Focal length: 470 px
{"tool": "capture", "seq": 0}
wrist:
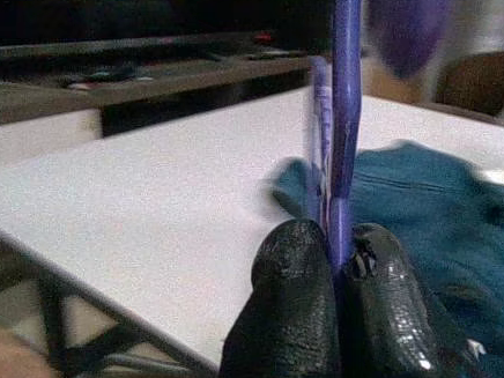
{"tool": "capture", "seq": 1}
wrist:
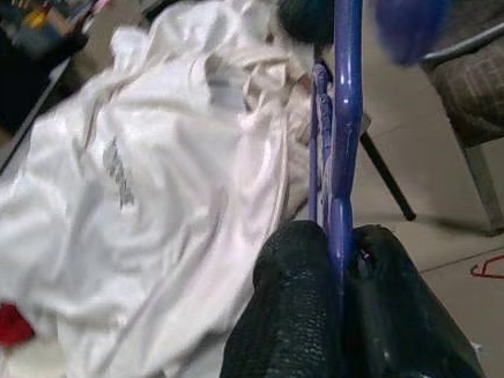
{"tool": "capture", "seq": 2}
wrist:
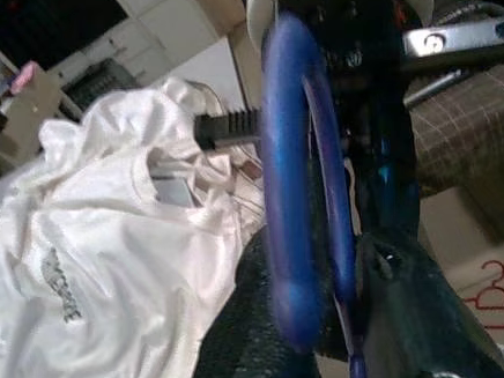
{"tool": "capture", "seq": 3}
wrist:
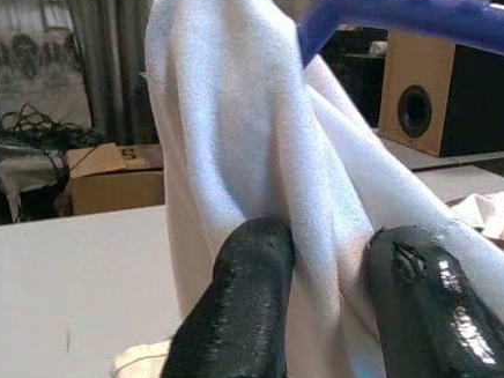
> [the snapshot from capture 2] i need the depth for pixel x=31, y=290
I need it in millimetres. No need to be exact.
411
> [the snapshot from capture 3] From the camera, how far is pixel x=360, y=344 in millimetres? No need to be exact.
98
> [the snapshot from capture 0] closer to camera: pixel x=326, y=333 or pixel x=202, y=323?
pixel x=326, y=333
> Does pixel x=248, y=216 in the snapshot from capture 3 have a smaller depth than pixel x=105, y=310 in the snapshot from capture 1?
yes
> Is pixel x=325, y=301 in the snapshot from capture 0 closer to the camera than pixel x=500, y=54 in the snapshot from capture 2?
yes
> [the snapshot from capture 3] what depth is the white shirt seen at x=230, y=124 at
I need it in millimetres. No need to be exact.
106
